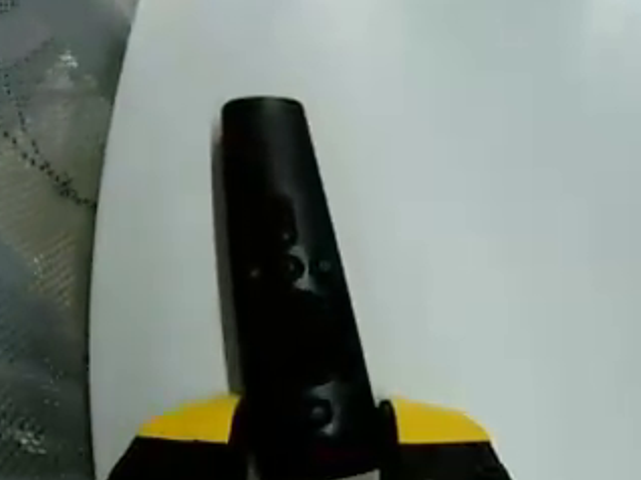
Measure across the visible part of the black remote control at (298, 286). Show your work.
Actual size ≈ 3.5 cm
Opposite edges: (233, 300), (343, 277)
Apparent size = √((343 − 233)² + (300 − 277)²) = 112 px
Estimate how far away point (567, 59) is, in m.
0.240
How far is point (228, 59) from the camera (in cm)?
22.3
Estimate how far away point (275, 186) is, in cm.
14.5
